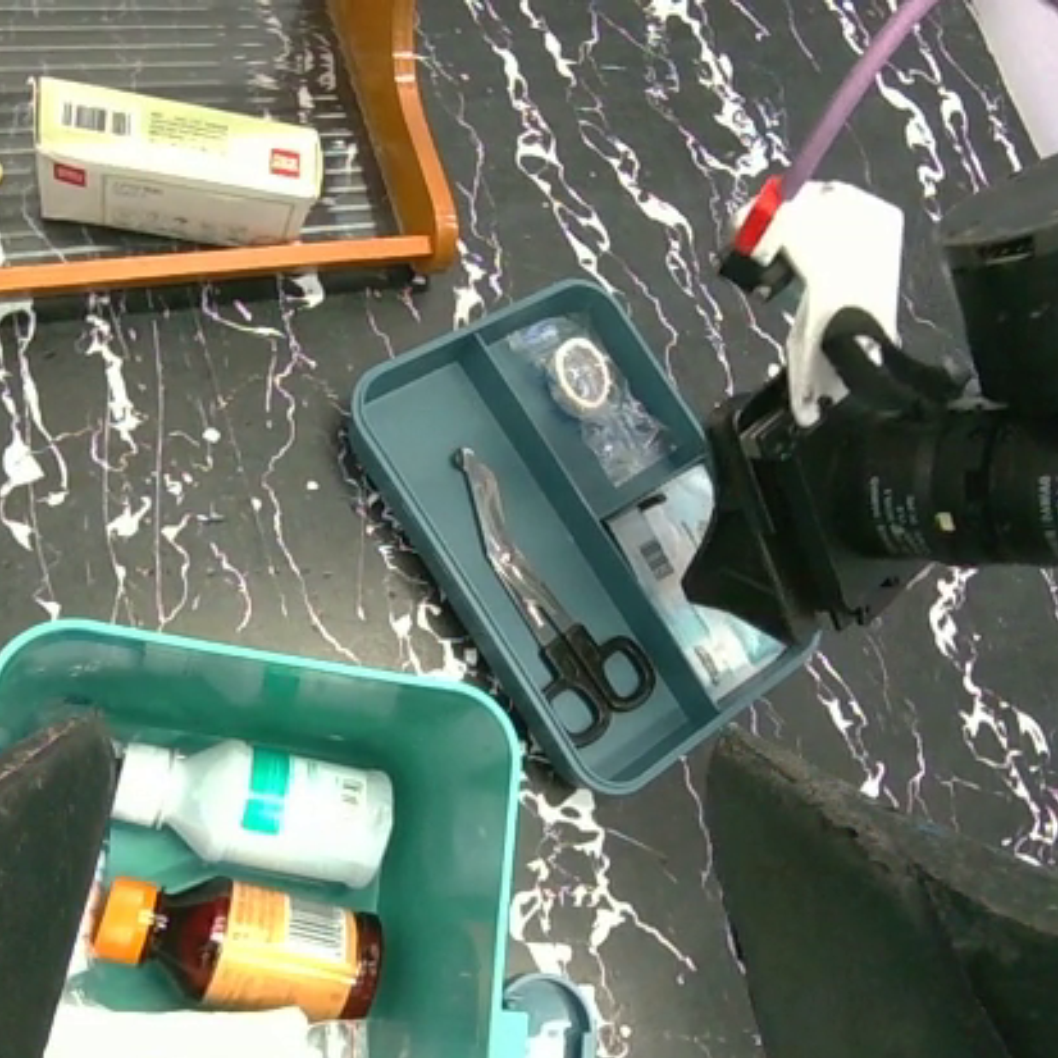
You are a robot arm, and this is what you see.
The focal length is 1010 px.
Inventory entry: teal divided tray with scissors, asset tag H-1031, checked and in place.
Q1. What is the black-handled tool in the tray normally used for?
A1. Cutting

Q2. Based on this photo, what's the distance between the white bottle at column 254, row 810 and the thing at column 470, row 846 in meters? Answer in JSON.
A2. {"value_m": 0.082}

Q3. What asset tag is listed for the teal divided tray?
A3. H-1031

Q4. Who is nearer to the camera, the white box at column 175, row 160 or the thing at column 470, row 846? Answer in JSON.
A4. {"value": "thing at column 470, row 846"}

Q5. What size is the white box at column 175, row 160 along its longest edge in meters? Answer in JSON.
A5. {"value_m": 0.111}

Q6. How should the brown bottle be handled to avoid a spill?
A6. Keep it upright with the cap tight

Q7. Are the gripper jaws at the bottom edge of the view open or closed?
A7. Open

